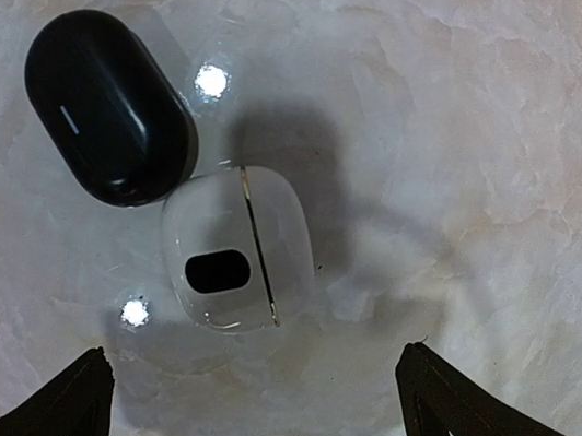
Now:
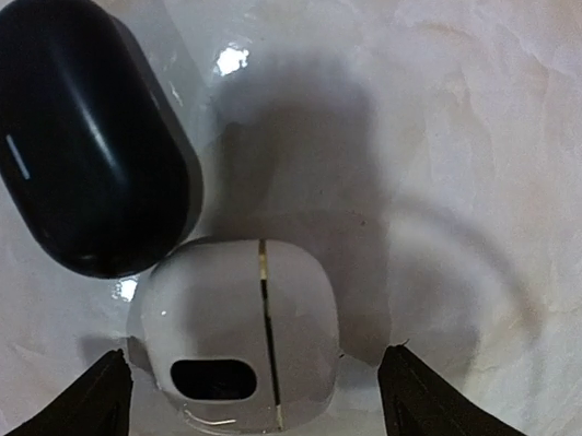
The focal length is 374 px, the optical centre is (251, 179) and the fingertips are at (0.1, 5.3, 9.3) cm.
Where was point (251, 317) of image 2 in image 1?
[240, 217]
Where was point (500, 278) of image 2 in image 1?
[440, 191]
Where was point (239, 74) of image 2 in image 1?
[215, 58]
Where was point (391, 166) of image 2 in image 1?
[331, 110]
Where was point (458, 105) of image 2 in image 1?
[377, 62]
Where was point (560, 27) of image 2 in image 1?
out of view
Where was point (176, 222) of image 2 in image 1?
[182, 156]
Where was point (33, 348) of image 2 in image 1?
[69, 298]
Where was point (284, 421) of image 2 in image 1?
[279, 318]
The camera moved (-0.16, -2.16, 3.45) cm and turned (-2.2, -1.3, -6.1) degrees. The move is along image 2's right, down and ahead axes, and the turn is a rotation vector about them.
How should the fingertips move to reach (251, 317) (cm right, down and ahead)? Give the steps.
Match in image 1: (240, 217)
Lens distortion: small
Corrected for the turn = (240, 217) rotated by (2.2, 1.3, 6.1) degrees = (245, 202)
Shift in y = 202 - 317 = -115 px
Pixels from centre = 202 - 179 = 23 px
Depth = (focal length * move down - pixels from centre * move ahead) / shift = (374 * (-2.16) - 23 * 3.45) / (-115) = (-807.84 - 79.35) / (-115) = -887.19 / (-115) = 7.7 cm
Right of the camera: about 0.0 cm
Down from the camera: about 3.0 cm
Offset = (right, down, depth) - fingertips = (0.0, 3.0, 7.7) - (0.1, 5.3, 9.3) = (-0.1, -2.3, -1.6) cm
Would closing now pinch that exact spot? no
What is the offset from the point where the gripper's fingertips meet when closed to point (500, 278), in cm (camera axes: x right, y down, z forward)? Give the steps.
Match in image 1: (440, 191)
Lens distortion: too large to triangulate
Depth: about 9.2 cm
Right of the camera: about 7.5 cm
Down from the camera: about 2.9 cm
Offset = (right, down, depth) - fingertips = (7.5, 2.9, 9.2) - (0.1, 5.3, 9.3) = (7.4, -2.4, -0.1) cm
Would closing now pinch that exact spot? no
